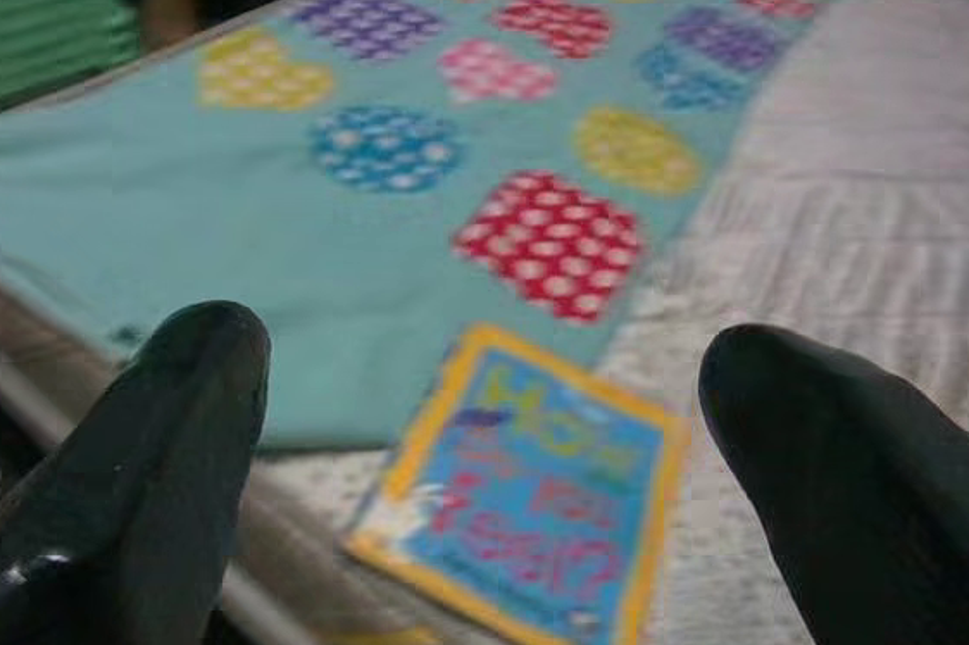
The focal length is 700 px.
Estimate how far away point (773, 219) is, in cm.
66.1
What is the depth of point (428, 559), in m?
0.390
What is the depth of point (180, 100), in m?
0.636
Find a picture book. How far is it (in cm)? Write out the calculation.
Position in the image: (535, 497)
Opposite edges: (409, 430), (658, 562)
Size in the image = √((658 - 409)² + (562 - 430)²) = 282 px
Real size ≈ 16.9 cm
Depth = focal length · real size / size in the image = 700 · 16.9 / 282 = 42.0 cm
